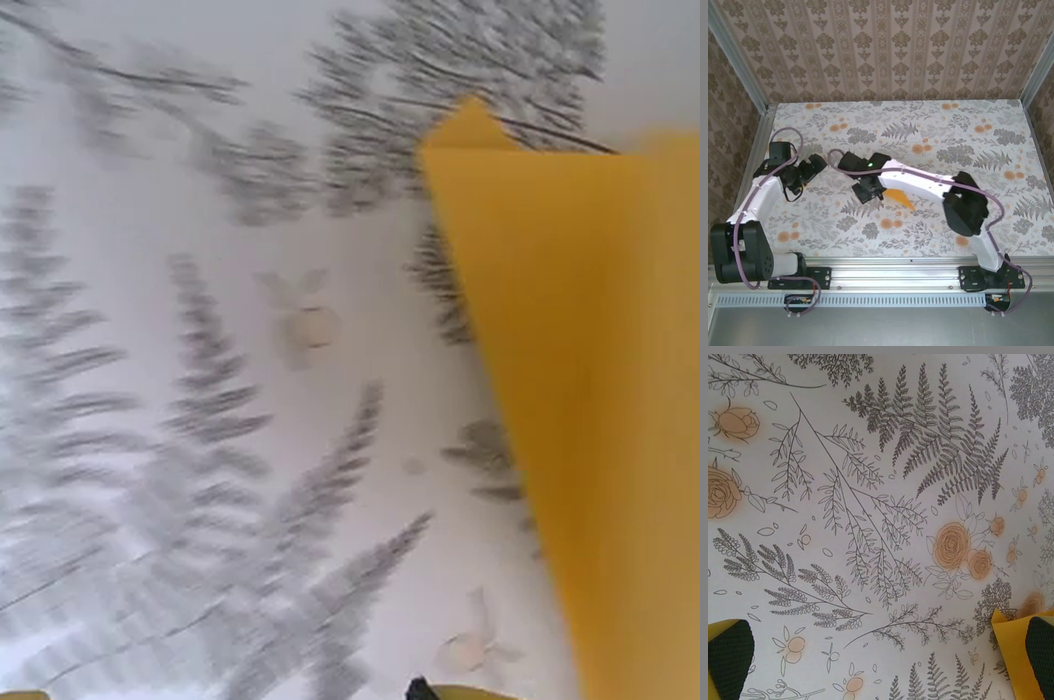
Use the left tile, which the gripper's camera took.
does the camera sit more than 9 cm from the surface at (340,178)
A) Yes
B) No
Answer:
A) Yes
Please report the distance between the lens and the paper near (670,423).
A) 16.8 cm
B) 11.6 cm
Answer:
A) 16.8 cm
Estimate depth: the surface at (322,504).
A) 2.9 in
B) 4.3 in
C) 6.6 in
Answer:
C) 6.6 in
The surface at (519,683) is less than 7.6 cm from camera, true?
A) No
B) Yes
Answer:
A) No
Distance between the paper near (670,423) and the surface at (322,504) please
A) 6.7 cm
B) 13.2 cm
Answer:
A) 6.7 cm
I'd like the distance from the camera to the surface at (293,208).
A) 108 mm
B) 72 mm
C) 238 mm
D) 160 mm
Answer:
D) 160 mm
